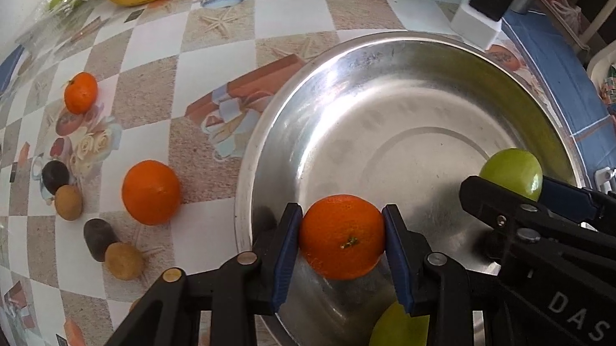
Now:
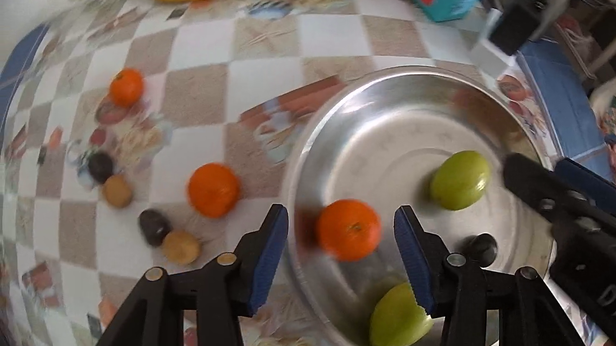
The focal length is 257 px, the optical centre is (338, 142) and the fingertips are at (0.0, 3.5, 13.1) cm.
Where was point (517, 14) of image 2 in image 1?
out of view
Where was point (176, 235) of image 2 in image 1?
[117, 248]
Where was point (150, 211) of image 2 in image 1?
[94, 222]
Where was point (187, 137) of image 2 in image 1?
[135, 138]
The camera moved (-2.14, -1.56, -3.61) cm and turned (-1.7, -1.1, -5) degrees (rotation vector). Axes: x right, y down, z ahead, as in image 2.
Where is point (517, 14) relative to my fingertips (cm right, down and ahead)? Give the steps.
Same point in image 1: out of view, so can't triangulate
Depth ≈ 18.7 cm
Right of the camera ≈ 17.9 cm
Down from the camera ≈ -12.8 cm
Offset = (right, down, depth) - fingertips = (17.9, -12.8, 18.7) - (0.0, 3.5, 13.1) = (17.9, -16.3, 5.6) cm
Is that point where the fingertips would close? no
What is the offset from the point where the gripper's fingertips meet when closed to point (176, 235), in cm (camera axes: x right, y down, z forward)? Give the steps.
Same point in image 1: (117, 248)
Lens distortion: too large to triangulate
Depth ≈ 13.3 cm
Right of the camera ≈ -10.4 cm
Down from the camera ≈ 6.0 cm
Offset = (right, down, depth) - fingertips = (-10.4, 6.0, 13.3) - (0.0, 3.5, 13.1) = (-10.4, 2.5, 0.2) cm
Is that point where the fingertips would close? no
